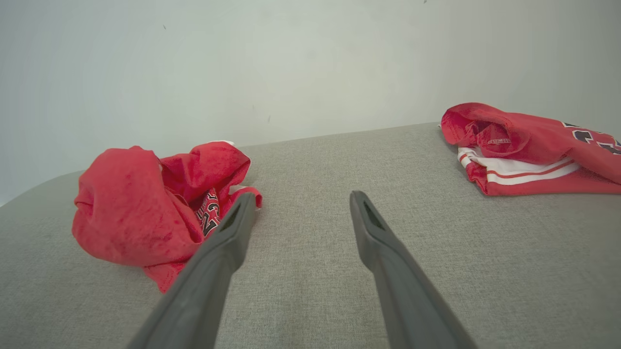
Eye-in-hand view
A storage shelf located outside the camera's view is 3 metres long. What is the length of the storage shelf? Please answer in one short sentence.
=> The storage shelf is 3 metres long.
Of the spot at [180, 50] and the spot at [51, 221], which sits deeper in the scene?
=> The spot at [180, 50]
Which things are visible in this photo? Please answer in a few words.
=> Two crumpled garments, gripper fingers, a flat surface and a wall
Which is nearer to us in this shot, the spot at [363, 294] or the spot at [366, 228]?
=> The spot at [366, 228]
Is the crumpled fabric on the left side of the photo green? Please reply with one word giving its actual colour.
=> Red
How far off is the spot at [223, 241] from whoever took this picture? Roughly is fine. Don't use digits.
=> Eight centimetres
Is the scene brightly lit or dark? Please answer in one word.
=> Bright
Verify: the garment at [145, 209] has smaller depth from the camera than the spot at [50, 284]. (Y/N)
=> Y
